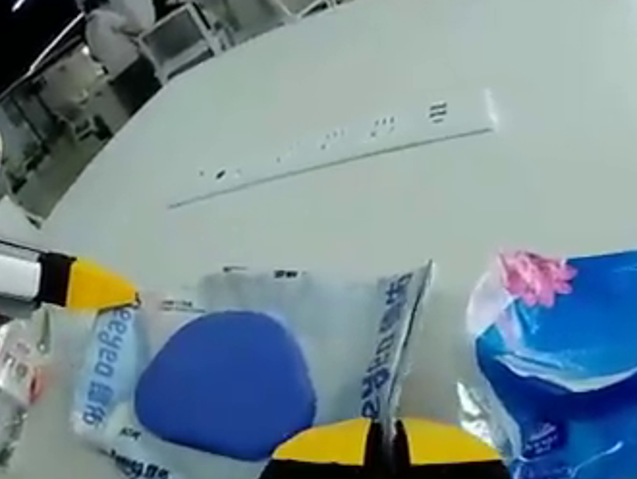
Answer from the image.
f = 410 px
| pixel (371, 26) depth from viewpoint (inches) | 20 |
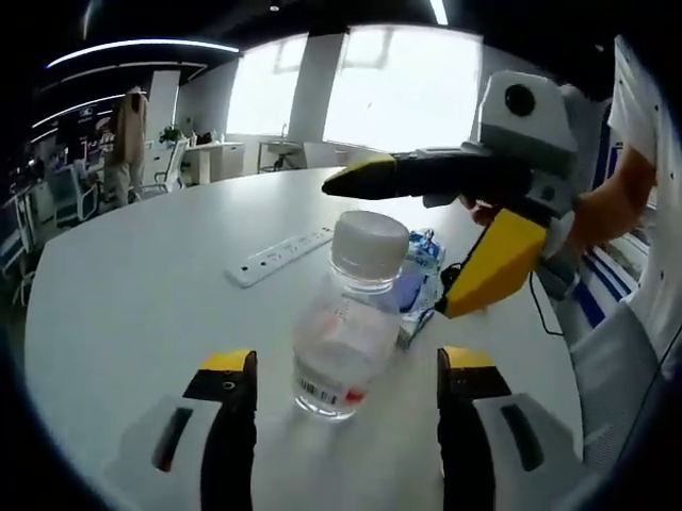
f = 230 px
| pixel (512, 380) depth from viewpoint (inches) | 8 |
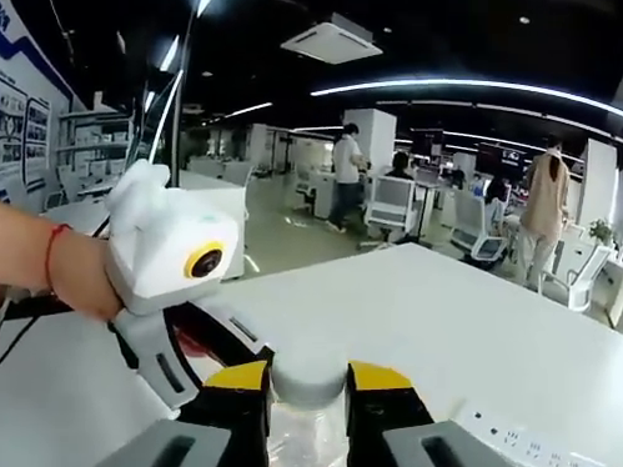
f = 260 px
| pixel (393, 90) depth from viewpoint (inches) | 171 |
